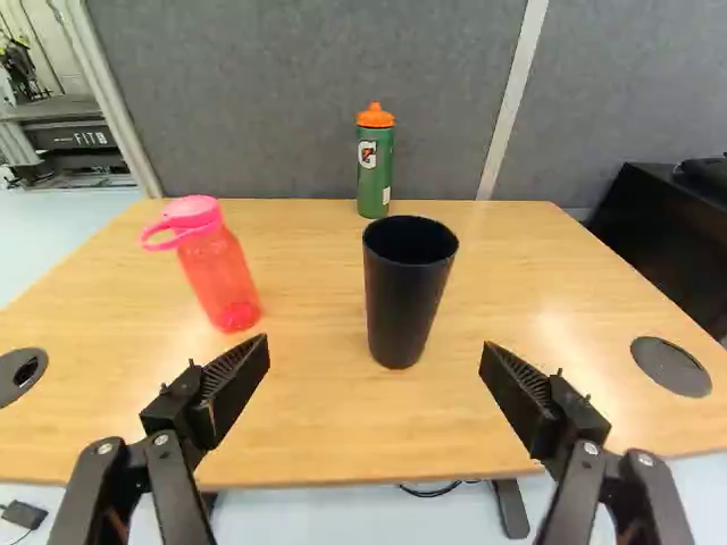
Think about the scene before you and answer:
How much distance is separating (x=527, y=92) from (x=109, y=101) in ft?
2.90

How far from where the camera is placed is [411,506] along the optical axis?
0.76 m

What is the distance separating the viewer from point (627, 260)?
2.236 feet

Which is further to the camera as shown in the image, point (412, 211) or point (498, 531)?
point (498, 531)

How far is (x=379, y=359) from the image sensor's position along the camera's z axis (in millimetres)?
327

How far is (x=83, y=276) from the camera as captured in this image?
0.44 meters

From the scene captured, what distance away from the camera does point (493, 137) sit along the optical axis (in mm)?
645

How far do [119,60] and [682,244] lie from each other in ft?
3.95

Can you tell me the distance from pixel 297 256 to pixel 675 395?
0.57 meters

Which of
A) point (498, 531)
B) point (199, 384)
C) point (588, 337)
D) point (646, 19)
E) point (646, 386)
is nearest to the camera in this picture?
point (199, 384)

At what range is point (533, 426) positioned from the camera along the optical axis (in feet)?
0.40

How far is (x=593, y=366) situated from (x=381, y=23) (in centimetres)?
67.6

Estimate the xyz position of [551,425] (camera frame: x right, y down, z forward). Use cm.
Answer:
(7.4, 5.9, 11.3)

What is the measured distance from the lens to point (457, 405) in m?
0.30

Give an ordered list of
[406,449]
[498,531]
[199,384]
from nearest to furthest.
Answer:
1. [199,384]
2. [406,449]
3. [498,531]

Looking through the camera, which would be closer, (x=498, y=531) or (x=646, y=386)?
(x=646, y=386)

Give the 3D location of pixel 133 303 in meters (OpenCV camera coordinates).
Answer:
(-0.359, 0.028, 0.398)

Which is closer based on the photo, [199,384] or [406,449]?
[199,384]

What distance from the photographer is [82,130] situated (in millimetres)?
2114

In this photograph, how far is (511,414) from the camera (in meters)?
0.14

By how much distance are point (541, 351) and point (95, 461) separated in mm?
418

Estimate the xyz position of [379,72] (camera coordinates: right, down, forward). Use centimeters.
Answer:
(1.1, -43.9, 55.3)

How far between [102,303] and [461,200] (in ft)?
2.55
